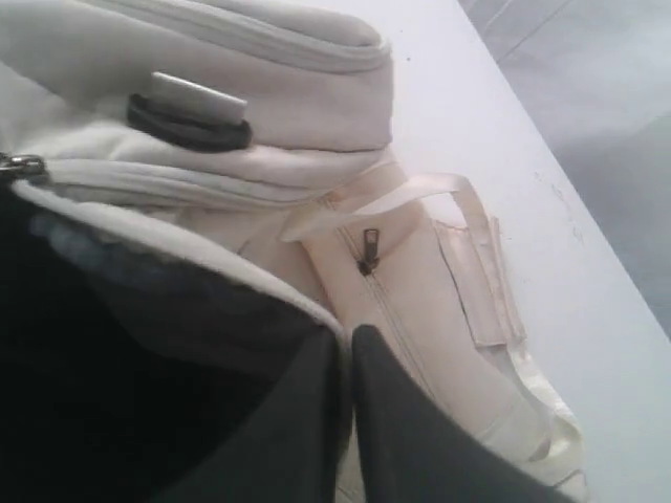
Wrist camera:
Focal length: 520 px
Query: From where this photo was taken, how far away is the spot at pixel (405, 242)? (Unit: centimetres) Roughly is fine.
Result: It's roughly 40 cm from the lens.
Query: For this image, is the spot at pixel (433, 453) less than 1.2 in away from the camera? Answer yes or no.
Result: no
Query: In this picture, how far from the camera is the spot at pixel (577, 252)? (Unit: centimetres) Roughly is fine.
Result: Roughly 53 cm.
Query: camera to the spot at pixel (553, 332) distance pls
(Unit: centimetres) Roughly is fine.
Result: It's about 47 cm away.
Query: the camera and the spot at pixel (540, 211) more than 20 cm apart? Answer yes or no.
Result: yes
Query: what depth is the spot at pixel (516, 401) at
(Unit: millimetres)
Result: 385 mm or so.
